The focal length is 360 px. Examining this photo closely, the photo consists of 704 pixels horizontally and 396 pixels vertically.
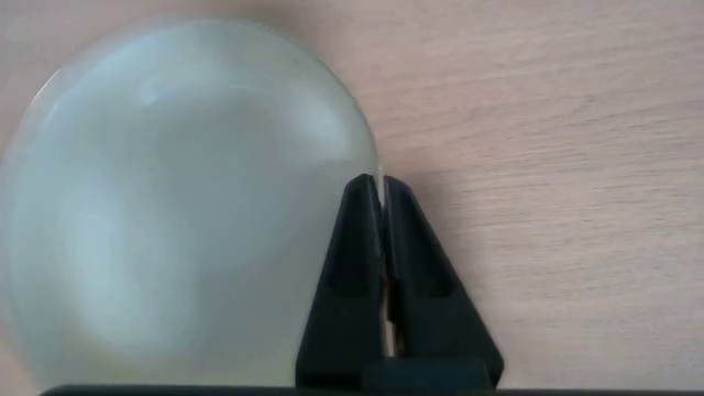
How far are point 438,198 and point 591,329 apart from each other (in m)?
0.077

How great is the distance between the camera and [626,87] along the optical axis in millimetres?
158

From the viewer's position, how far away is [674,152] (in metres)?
0.149

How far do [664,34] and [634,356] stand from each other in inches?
5.54

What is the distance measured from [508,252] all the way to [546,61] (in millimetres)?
91

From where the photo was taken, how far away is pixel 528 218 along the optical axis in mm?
150

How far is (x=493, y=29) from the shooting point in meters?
0.173

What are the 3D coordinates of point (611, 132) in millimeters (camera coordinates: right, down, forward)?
(112, -28, 154)

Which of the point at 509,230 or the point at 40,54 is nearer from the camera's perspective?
the point at 509,230

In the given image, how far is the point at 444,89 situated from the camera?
169 mm

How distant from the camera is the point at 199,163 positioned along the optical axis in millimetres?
170

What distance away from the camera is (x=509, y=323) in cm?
14.2

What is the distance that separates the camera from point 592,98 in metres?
0.159

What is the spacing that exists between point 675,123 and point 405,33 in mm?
124

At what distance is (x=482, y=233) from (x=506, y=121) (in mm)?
52

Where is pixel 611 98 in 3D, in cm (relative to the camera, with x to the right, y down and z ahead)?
(11.4, -4.3, 15.8)

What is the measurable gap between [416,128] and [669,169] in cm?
10.5

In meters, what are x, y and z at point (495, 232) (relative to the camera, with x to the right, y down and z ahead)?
(0.060, 0.015, 0.150)

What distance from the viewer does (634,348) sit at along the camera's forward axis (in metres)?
0.135
